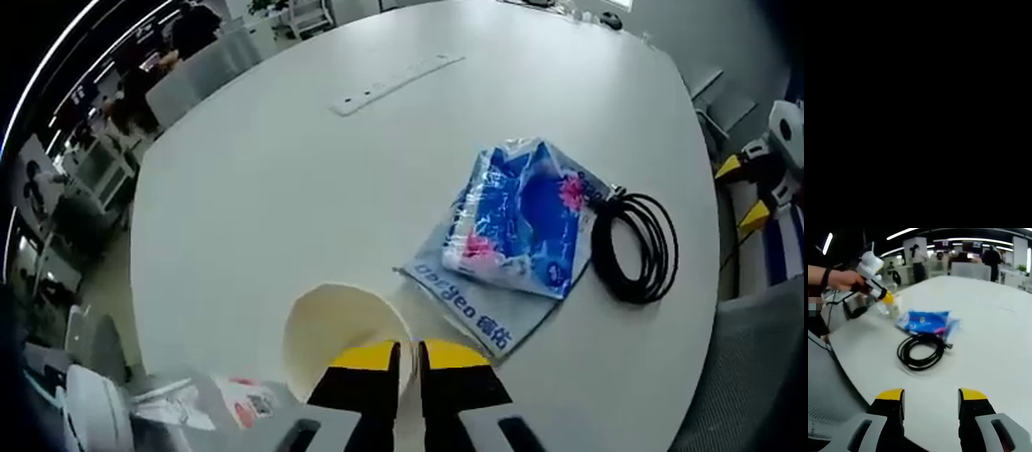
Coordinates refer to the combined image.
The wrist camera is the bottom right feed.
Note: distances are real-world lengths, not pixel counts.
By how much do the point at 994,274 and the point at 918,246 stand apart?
240.3 centimetres

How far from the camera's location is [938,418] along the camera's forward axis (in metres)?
0.16

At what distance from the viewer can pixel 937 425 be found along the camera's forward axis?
0.480ft

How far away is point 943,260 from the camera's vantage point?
2.27m

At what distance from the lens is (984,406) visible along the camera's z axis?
2.49 inches

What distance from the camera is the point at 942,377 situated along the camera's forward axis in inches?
8.64

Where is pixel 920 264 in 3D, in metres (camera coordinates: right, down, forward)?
(-0.034, -2.311, 2.921)

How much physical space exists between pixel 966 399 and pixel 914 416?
13.3 cm

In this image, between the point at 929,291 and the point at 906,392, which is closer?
the point at 906,392

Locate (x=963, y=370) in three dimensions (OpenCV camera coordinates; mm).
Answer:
(92, 66, 222)

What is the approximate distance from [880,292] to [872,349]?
180mm

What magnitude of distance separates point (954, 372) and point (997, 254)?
2838 millimetres

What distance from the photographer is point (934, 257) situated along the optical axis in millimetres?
2526

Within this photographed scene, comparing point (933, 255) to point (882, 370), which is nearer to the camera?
point (882, 370)

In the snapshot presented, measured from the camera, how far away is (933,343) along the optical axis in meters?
0.30

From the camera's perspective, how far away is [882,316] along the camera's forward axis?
0.47m

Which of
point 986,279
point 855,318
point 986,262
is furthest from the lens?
point 986,262
